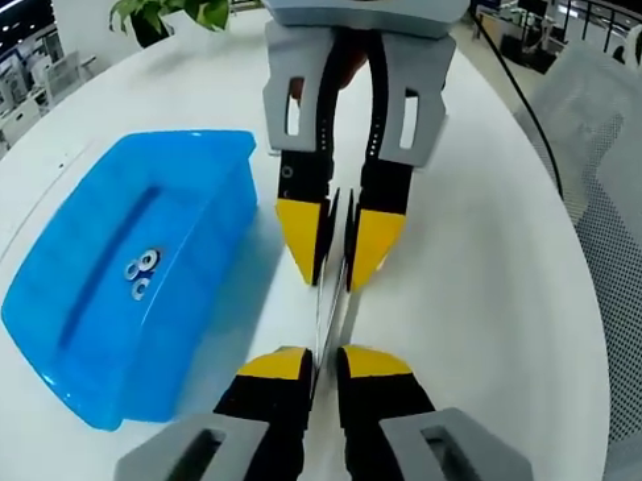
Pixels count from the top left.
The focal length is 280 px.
distance camera pixel (425,158)
A. 10.9 centimeters
B. 2.4 centimeters
C. 5.1 centimeters
Answer: A
Work out how far pixel (447,287) is from the camera's viewpoint.
A. 59.7 centimeters
B. 14.4 centimeters
C. 29.3 centimeters
Answer: B
Pixel (135,397) is how far from the camera?
A. 13.9 centimeters
B. 7.6 centimeters
Answer: B
how far away is pixel (106,166) from the camera in this shot
A. 23.5 centimeters
B. 9.8 centimeters
C. 6.3 centimeters
D. 15.2 centimeters
Answer: D
Which of pixel (514,161) and pixel (100,243) is the camera farther from?
A. pixel (514,161)
B. pixel (100,243)
Answer: A
